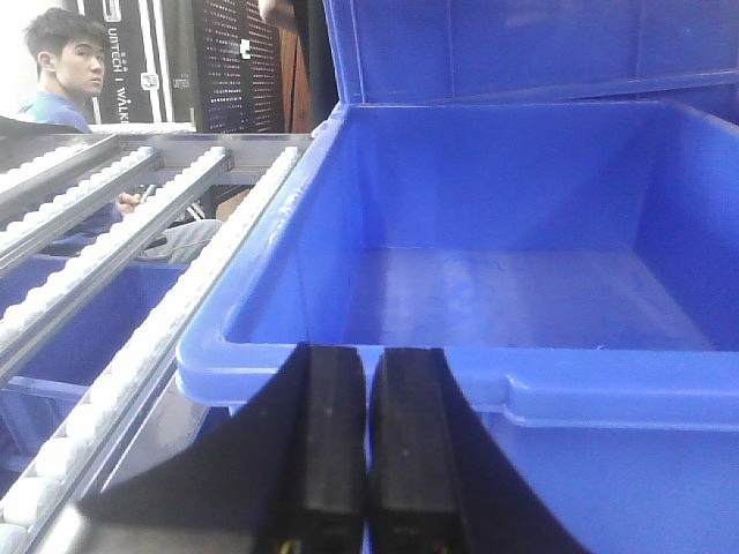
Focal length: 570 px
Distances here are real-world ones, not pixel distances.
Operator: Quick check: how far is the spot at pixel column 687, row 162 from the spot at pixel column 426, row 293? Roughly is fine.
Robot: 26 cm.
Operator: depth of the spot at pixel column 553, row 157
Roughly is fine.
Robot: 59 cm.
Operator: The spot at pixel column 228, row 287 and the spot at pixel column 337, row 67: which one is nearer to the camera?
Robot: The spot at pixel column 228, row 287.
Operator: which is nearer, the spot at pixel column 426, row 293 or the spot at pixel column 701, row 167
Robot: The spot at pixel column 701, row 167.
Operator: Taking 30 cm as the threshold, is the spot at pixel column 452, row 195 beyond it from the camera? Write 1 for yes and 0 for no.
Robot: 1
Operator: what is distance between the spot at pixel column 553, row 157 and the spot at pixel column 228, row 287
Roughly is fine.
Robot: 44 cm.
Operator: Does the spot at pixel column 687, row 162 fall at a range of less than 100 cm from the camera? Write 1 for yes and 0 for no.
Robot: 1
